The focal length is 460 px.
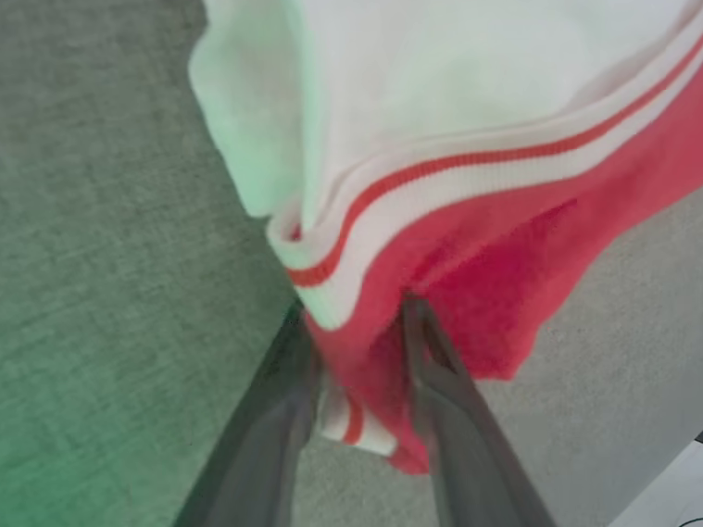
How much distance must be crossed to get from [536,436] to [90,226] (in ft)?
0.48

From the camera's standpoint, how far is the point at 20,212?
71mm

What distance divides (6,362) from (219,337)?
0.110ft

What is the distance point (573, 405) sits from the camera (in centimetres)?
16.0

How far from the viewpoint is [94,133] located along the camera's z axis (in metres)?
0.07

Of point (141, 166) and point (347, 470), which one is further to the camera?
point (347, 470)

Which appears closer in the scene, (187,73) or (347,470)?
(187,73)

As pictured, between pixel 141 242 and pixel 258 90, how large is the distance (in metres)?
0.03

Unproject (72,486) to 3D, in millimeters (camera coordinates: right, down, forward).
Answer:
(-50, 40, 84)

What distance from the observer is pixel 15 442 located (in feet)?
0.26

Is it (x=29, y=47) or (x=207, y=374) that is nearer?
(x=29, y=47)

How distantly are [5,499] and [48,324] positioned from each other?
32mm

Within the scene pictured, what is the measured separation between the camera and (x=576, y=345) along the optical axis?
0.15 meters

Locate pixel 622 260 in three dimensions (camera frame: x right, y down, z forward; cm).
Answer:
(9.3, -0.1, 15.0)

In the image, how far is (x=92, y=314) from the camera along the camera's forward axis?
7.8 cm

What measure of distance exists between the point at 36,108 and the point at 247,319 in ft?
0.16

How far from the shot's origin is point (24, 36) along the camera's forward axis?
6.6 centimetres

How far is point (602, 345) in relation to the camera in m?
0.16

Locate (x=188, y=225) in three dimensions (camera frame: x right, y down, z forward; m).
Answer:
(-0.029, -0.007, 0.081)

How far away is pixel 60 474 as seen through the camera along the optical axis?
3.24 inches

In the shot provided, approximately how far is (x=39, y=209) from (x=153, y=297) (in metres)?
0.02
